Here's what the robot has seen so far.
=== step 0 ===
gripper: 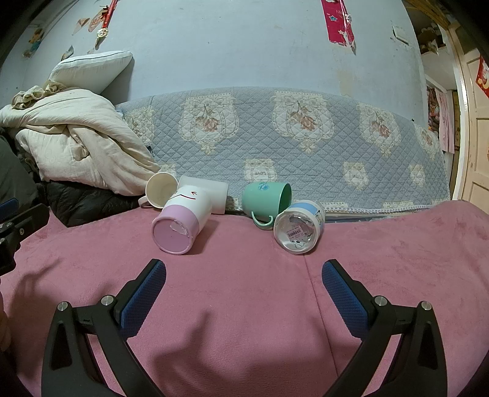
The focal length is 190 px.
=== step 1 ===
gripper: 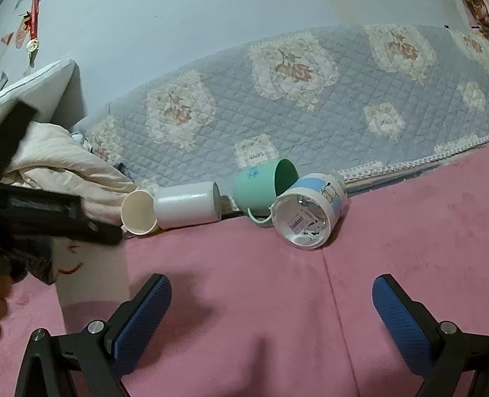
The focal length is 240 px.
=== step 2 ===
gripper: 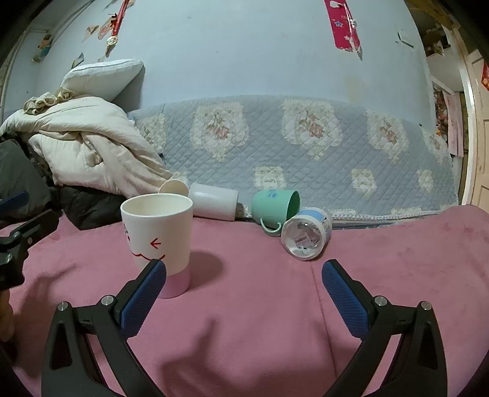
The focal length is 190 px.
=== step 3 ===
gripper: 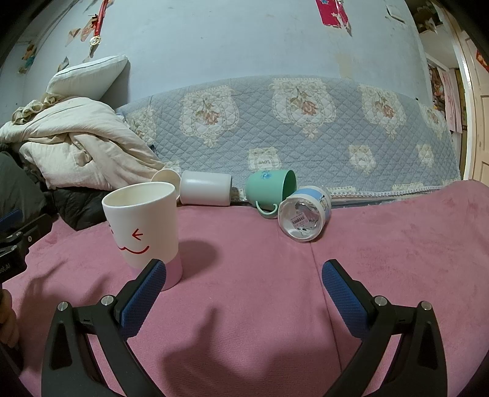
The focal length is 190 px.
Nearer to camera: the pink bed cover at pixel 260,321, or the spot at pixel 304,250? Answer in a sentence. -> Of the pink bed cover at pixel 260,321 and the spot at pixel 304,250, the shallower in depth is the pink bed cover at pixel 260,321.
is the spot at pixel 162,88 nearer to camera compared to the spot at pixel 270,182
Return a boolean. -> False
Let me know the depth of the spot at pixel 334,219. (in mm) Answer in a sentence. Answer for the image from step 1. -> The spot at pixel 334,219 lies at roughly 282 millimetres from the camera.
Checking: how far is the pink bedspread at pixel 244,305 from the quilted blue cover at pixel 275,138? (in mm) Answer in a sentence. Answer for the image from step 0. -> The Euclidean distance from the pink bedspread at pixel 244,305 to the quilted blue cover at pixel 275,138 measures 454 millimetres.
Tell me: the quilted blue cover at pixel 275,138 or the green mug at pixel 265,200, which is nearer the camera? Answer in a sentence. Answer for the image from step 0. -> Of the quilted blue cover at pixel 275,138 and the green mug at pixel 265,200, the one in front from the camera's view is the green mug.
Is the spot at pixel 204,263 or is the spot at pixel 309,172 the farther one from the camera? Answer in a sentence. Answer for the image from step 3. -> Between the spot at pixel 204,263 and the spot at pixel 309,172, the more distant from the lens is the spot at pixel 309,172.
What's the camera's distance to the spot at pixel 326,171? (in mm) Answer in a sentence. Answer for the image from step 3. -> The estimated depth of the spot at pixel 326,171 from the camera is 464 millimetres.
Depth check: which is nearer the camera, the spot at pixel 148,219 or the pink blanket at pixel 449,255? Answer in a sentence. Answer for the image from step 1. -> In the comparison between the spot at pixel 148,219 and the pink blanket at pixel 449,255, the closer to the camera is the pink blanket at pixel 449,255.
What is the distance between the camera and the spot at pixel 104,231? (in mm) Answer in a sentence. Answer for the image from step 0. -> The spot at pixel 104,231 has a depth from the camera of 270 millimetres.
